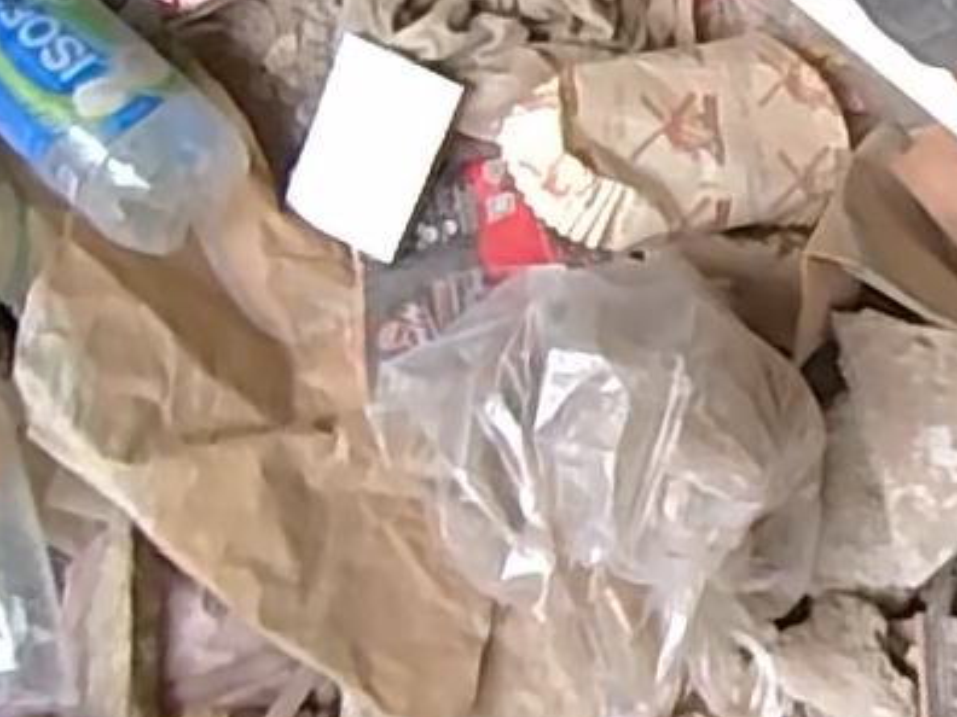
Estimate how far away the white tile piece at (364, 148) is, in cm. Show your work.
Edges: (406, 58), (334, 243)
Actual size ~ 7.6 cm
Size in pixels = sqrt((406 - 334)**2 + (243 - 58)**2) = 199 px
Focal length ~ 1470 px
Distance from the camera = focal length * actual size / size in pixels = 1470 * 7.6 / 199 = 56.1 cm
